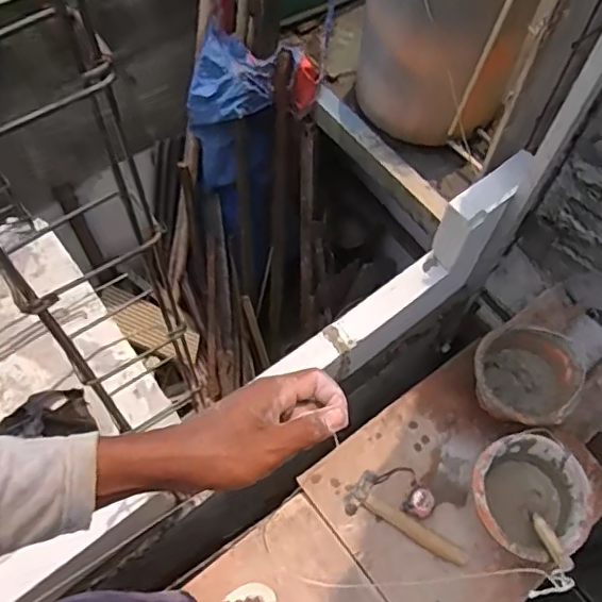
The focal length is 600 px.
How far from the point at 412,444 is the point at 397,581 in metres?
0.315

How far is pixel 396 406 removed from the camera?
60.18 inches

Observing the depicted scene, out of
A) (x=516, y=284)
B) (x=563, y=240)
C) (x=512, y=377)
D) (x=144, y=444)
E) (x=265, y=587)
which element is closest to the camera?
(x=144, y=444)

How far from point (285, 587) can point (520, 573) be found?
1.690 feet

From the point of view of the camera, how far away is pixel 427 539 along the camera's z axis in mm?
1370

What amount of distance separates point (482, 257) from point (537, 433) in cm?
45.4

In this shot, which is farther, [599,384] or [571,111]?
[599,384]

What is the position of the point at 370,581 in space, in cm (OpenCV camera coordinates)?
(15.2, 61.2, 131.7)

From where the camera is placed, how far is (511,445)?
134.7 cm

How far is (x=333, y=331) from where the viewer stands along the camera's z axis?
1382mm

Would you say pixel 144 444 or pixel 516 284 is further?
pixel 516 284

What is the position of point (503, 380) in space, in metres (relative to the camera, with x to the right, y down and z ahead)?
(0.508, 0.199, 1.511)

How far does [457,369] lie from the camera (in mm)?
1571

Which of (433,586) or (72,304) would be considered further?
(72,304)

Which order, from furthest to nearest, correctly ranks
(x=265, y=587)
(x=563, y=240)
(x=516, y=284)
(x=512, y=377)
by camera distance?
(x=516, y=284) > (x=563, y=240) > (x=512, y=377) > (x=265, y=587)

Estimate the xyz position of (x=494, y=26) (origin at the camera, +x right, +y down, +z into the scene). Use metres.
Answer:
(0.837, -1.192, 2.613)

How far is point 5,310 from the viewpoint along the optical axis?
1.628 metres

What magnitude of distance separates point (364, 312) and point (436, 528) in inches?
20.52

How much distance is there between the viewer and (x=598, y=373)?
5.459 ft

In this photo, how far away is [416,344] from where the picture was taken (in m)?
1.950

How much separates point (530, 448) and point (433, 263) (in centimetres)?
48.0

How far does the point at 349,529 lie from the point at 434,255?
26.45 inches

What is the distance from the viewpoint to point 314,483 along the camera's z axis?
1.429m
